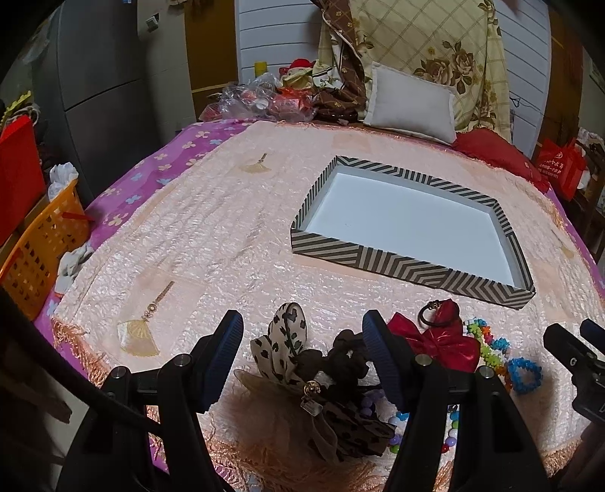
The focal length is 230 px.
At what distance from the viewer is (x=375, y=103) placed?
79.2 centimetres

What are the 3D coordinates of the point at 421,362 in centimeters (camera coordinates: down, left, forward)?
(3.9, -4.3, 6.9)

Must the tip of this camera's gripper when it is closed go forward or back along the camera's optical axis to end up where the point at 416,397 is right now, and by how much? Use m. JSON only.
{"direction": "back", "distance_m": 0.071}

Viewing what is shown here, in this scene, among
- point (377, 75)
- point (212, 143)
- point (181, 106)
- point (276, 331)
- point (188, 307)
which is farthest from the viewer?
point (181, 106)

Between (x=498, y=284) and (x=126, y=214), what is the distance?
2.002ft

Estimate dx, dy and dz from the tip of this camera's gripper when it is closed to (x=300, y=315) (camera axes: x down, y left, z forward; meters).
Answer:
(0.010, 0.002, 0.037)

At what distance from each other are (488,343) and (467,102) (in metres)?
1.106

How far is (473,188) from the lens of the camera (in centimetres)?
41.5

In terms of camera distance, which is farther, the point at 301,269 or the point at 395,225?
the point at 395,225

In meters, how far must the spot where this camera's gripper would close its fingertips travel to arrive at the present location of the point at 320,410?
0.073

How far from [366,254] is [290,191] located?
0.646 ft

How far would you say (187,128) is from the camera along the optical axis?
25.50 inches

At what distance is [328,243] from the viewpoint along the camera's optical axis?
246 mm

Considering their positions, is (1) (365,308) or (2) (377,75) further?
(2) (377,75)

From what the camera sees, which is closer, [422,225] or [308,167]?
[422,225]

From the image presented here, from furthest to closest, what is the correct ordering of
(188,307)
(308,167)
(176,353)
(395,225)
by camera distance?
1. (308,167)
2. (395,225)
3. (188,307)
4. (176,353)

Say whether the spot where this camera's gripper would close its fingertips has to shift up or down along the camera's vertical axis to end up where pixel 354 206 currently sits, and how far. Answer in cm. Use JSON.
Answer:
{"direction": "up", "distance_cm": 10.8}

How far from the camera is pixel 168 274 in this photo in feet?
0.843

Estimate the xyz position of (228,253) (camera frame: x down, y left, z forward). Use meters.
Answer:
(-0.001, 0.093, 0.283)

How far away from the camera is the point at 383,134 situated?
61.0cm

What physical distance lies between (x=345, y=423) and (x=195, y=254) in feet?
0.840

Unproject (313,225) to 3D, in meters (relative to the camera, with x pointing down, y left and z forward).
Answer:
(-0.038, -0.015, 0.312)

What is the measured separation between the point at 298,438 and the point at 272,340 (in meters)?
0.086

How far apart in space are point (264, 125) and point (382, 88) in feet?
1.904

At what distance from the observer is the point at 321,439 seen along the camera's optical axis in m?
0.118

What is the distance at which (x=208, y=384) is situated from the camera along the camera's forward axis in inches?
2.68

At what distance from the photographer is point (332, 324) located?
0.706ft
